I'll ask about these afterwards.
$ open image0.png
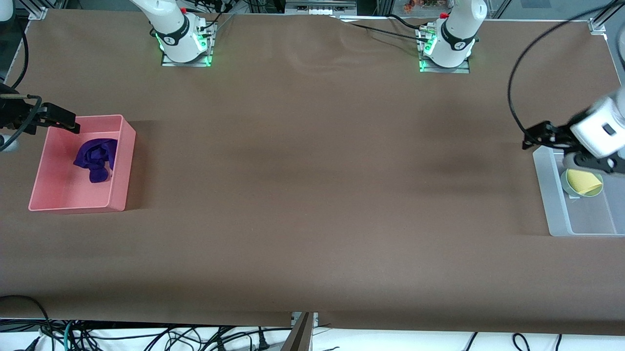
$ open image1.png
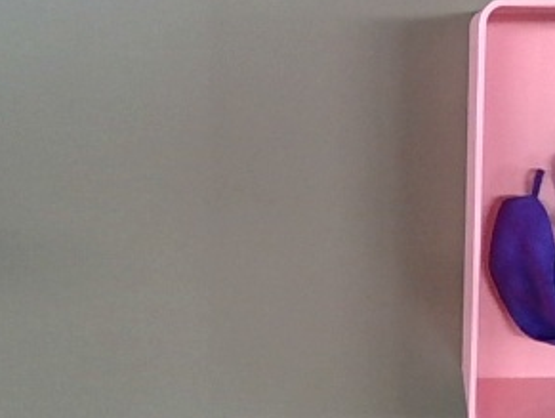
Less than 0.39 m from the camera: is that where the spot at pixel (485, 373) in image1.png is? Nope.
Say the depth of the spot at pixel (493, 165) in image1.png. 0.561 m.
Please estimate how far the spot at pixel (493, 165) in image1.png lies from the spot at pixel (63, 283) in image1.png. 0.360 m.
